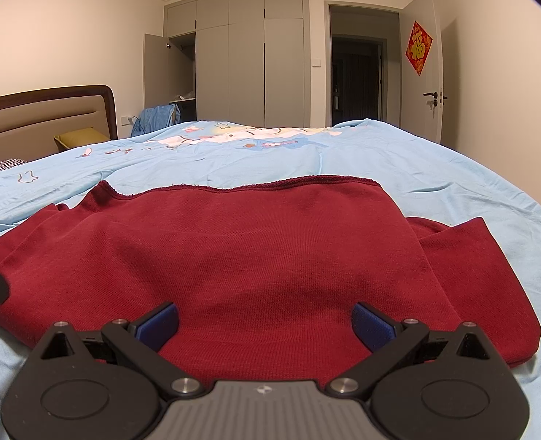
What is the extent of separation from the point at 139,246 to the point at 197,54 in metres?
3.305

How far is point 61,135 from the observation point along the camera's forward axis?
4.697ft

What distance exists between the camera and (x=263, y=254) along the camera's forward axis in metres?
0.190

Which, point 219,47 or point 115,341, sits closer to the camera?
point 115,341

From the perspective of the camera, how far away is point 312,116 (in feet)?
9.070

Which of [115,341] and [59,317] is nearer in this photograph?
[115,341]

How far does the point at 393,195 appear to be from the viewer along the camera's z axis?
35.9 centimetres

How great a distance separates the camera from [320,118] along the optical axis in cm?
276.1

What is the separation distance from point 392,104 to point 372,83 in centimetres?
61.4

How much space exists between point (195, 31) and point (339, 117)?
2521 mm

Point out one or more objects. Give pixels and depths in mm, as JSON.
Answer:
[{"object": "folded sleeve", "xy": [459, 251], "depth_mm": 183}, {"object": "grey wardrobe", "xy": [247, 58], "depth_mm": 2627}]

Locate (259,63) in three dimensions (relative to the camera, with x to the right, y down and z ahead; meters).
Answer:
(-0.109, -1.731, 2.632)

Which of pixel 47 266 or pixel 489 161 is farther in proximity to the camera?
pixel 489 161

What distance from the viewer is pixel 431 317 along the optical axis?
13.7 centimetres

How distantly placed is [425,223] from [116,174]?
58.7cm

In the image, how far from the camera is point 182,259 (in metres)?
0.175

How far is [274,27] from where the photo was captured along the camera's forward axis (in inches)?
96.22

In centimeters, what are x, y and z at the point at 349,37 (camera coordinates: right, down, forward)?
(120.7, -280.0, 331.4)
